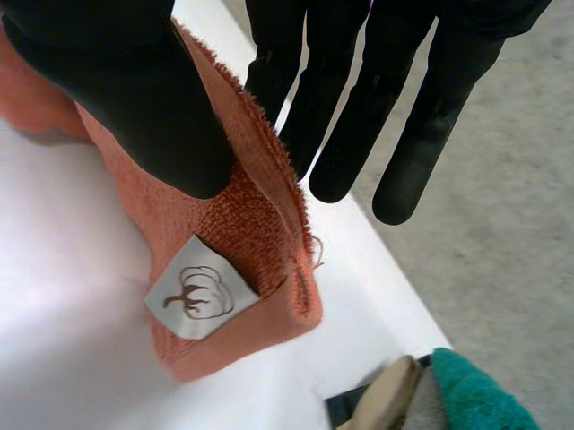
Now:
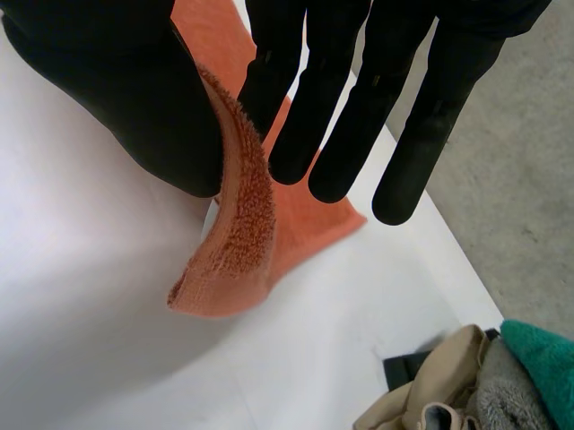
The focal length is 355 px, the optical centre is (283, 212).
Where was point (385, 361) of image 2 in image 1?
[326, 401]
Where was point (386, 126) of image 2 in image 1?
hidden
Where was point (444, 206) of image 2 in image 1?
[385, 234]
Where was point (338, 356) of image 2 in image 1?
[278, 403]
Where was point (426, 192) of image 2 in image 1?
[368, 221]
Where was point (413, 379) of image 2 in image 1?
[350, 417]
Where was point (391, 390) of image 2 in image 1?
[332, 429]
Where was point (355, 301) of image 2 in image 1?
[295, 344]
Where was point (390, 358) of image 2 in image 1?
[331, 398]
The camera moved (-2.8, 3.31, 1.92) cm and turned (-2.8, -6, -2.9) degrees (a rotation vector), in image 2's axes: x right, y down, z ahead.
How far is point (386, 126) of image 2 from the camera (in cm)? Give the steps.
In image 1: hidden, so can't triangulate
Estimated depth ≈ 69.8 cm
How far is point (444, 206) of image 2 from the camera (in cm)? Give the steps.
In image 1: (385, 234)
Lens distortion: small
Without the rotation = (385, 234) rotated by (2.8, 6, 2.9) degrees = (425, 223)
Disparity in x = 425 - 444 = -19 px
Pixels from centre = 425 - 283 = 142 px
Depth = (focal length * move right - pixels from centre * move ahead) / disparity = (355 * (-2.8) - 142 * 1.92) / (-19) = (-994 - 272.64) / (-19) = -1266.64 / (-19) = 66.7 cm
